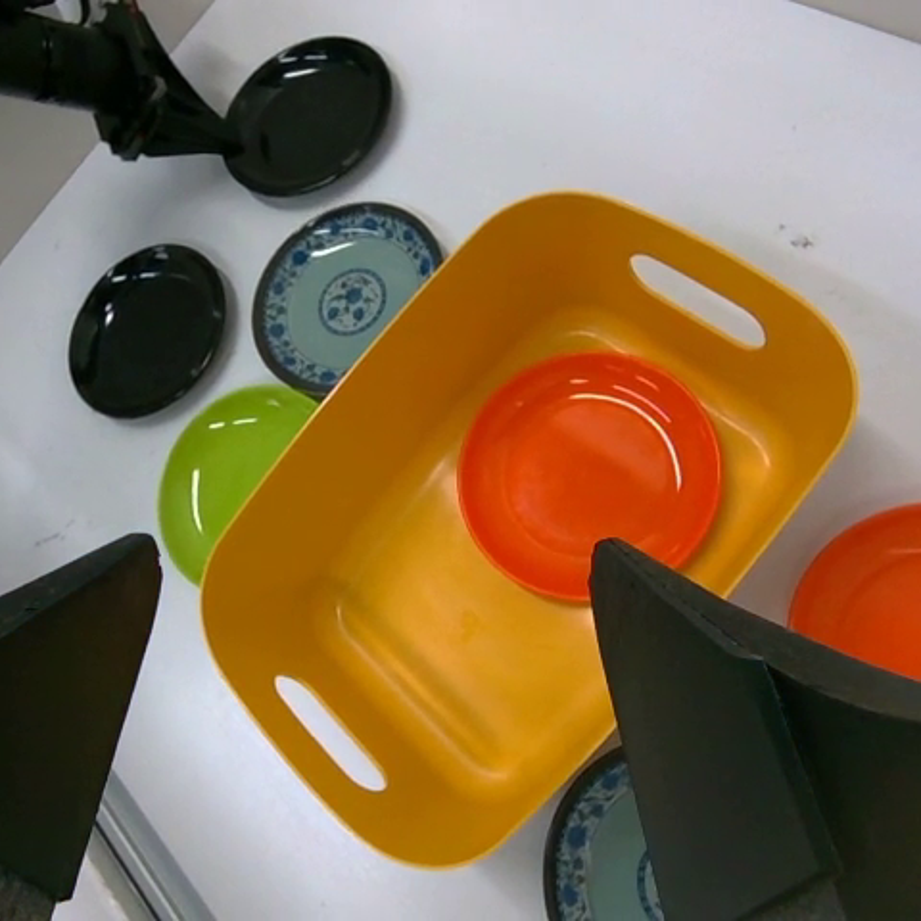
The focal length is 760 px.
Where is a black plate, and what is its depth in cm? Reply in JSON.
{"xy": [150, 321], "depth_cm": 60.9}
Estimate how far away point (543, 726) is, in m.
0.423
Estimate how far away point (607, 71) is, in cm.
53.0
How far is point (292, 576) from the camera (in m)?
0.461
